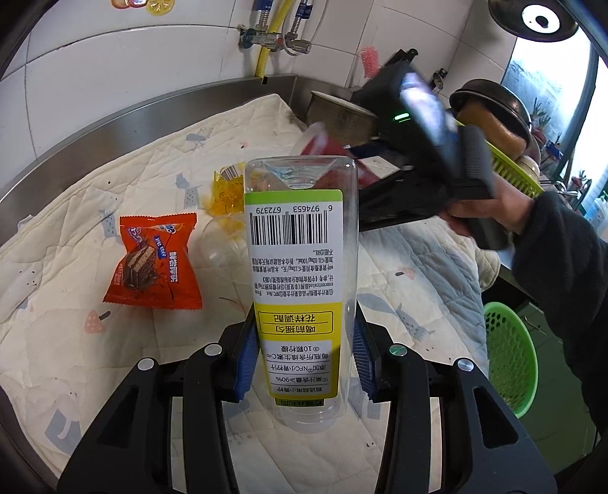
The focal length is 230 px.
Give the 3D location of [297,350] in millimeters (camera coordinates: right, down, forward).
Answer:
(-4, 46, 95)

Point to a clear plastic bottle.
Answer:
(300, 266)

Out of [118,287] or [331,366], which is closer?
[331,366]

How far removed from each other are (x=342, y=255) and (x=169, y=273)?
0.479 ft

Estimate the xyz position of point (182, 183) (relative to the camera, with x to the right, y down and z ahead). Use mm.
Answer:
(-167, -84, 279)

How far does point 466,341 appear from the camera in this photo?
21.6 cm

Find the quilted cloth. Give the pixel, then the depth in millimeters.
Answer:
[114,171], 190 millimeters

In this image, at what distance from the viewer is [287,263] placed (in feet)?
0.287

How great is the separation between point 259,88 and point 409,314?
49.9cm

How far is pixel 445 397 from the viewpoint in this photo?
59 mm

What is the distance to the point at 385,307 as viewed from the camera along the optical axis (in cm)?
22.7

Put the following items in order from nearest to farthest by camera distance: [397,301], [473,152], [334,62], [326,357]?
[326,357]
[473,152]
[397,301]
[334,62]

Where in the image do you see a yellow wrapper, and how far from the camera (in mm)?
(226, 194), 227 mm

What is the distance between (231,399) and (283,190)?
0.247ft

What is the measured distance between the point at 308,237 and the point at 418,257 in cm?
25.8

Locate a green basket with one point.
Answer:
(509,369)

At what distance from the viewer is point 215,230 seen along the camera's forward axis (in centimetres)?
24.2

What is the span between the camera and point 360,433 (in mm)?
137

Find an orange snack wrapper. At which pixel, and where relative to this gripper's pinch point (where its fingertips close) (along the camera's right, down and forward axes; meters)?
(154, 262), offset (-0.123, -0.021, 0.032)

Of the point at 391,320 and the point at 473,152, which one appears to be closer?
the point at 473,152

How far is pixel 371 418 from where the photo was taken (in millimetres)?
147

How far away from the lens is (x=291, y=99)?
57.6 cm
